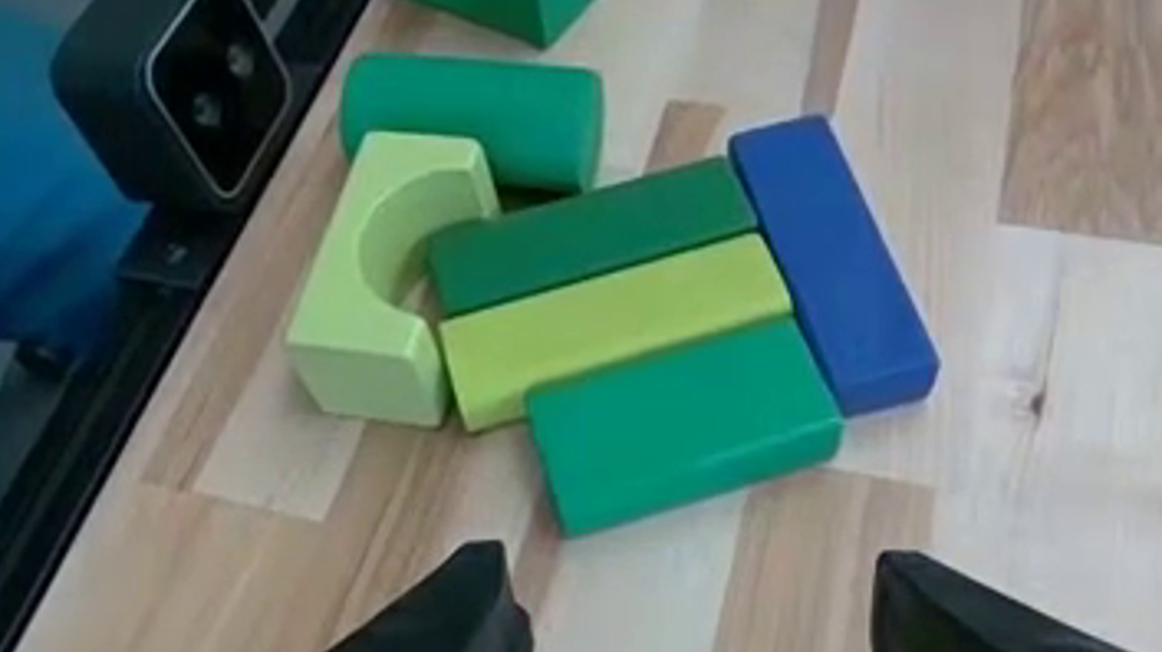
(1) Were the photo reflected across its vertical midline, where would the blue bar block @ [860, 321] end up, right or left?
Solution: left
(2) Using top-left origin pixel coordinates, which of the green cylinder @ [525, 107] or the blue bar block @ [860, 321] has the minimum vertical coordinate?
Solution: the green cylinder
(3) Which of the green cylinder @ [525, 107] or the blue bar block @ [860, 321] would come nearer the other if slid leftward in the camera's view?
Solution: the blue bar block
